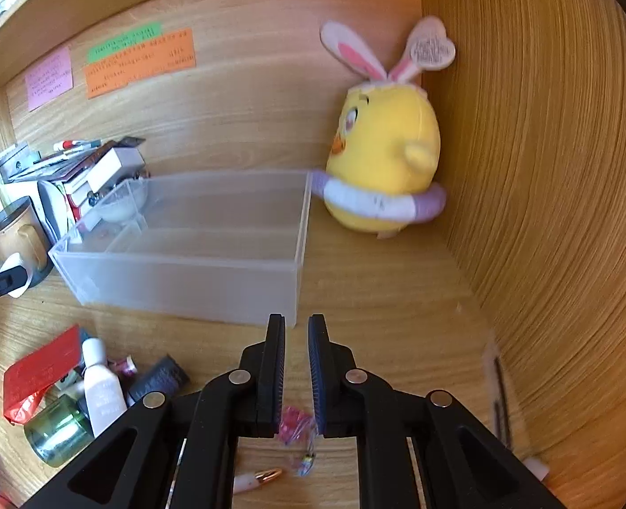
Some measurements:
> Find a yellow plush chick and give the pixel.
383,156
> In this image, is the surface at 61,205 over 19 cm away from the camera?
Yes
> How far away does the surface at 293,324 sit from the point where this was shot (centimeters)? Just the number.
22.0
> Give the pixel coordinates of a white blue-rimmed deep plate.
Not in view
